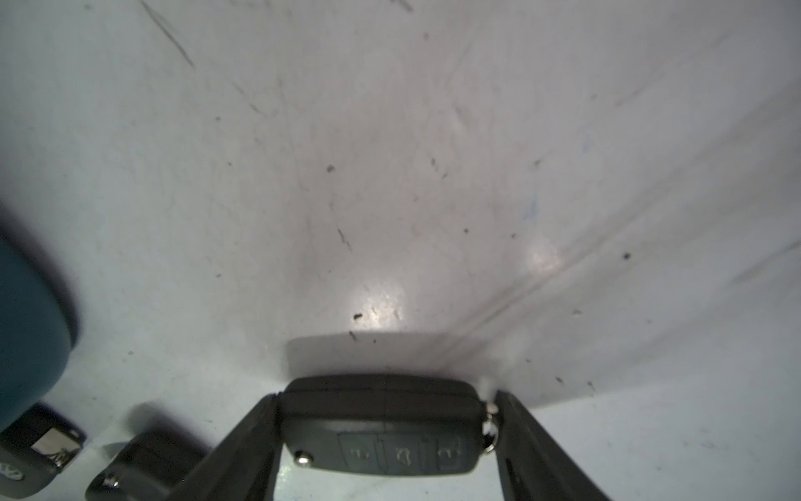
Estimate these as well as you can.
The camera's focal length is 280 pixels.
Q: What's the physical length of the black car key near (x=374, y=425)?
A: ~0.057 m
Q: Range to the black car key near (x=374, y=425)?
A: ~0.077 m
